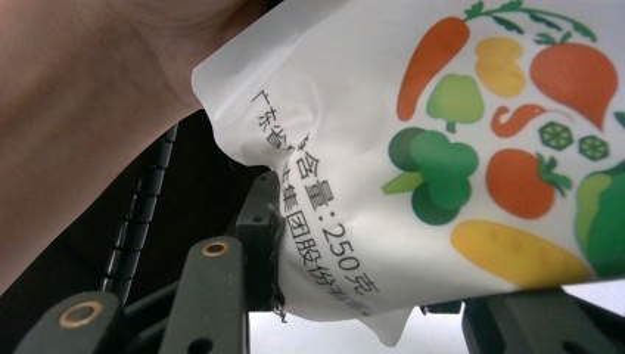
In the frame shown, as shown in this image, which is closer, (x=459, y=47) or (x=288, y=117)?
(x=459, y=47)

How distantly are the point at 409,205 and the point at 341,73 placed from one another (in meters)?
0.038

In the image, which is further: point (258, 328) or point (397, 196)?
point (258, 328)

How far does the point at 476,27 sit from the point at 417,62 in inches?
0.56

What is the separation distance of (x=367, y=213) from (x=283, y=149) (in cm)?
3.0

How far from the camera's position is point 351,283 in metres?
0.068

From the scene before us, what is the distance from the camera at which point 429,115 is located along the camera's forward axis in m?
0.060

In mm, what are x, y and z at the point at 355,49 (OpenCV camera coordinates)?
(11, -31, 79)

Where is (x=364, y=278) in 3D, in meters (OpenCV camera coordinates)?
(0.011, 0.021, 0.066)

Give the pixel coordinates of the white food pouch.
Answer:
[457,170]

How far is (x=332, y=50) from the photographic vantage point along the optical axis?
8.2 centimetres

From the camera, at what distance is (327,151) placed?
68 mm

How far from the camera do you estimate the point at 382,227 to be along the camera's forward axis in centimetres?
6.3

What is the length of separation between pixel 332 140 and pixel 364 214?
0.017 meters

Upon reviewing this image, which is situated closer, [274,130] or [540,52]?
[540,52]

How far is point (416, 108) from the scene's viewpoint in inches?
2.41

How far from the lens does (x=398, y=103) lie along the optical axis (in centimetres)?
7.1

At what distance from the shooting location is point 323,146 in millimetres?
69
